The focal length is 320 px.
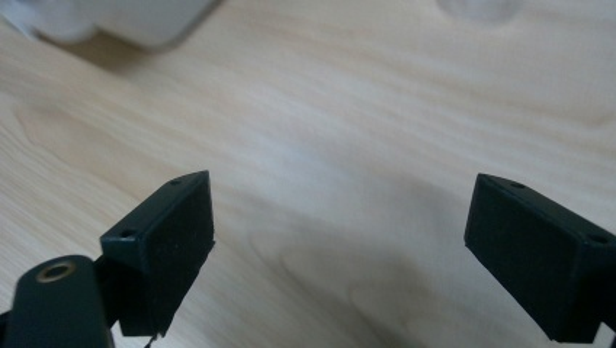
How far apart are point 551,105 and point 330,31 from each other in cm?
12.1

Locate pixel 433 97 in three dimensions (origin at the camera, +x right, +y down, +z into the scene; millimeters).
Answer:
(63, -38, 158)

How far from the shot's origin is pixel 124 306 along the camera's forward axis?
0.063m

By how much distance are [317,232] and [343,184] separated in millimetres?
24

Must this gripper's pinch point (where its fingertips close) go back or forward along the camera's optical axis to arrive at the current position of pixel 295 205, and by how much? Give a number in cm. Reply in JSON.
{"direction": "forward", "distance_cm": 2.4}

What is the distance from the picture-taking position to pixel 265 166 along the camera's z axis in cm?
14.6

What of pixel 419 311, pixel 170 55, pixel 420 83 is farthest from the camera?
pixel 170 55

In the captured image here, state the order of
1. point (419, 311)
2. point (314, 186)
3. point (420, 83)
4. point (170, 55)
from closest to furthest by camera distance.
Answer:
point (419, 311) < point (314, 186) < point (420, 83) < point (170, 55)

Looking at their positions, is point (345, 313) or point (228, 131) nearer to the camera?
point (345, 313)

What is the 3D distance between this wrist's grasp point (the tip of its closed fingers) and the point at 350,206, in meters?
0.025

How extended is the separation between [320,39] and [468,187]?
0.377 ft

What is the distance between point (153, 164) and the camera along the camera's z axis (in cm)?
15.1

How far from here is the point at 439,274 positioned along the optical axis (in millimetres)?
119

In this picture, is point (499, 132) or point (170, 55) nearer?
point (499, 132)

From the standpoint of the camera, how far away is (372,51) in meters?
0.176

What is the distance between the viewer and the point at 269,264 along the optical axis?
0.411 feet

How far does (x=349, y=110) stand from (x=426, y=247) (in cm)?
7.4

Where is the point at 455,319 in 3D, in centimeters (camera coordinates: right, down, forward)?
(5.3, 5.2, 11.2)

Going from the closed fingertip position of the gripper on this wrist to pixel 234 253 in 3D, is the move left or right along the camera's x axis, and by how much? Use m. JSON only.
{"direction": "left", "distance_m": 0.038}

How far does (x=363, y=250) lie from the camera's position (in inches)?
4.94

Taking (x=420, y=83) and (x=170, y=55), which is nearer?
(x=420, y=83)

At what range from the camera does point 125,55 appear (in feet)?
0.619

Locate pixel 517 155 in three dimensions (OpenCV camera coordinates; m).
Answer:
(0.094, -0.008, 0.140)

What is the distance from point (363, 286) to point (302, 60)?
12.3 cm

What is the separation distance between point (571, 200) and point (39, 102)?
0.878 feet

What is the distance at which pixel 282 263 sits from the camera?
0.125 metres

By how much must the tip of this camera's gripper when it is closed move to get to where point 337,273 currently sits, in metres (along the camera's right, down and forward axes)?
(0.003, 0.032, 0.010)
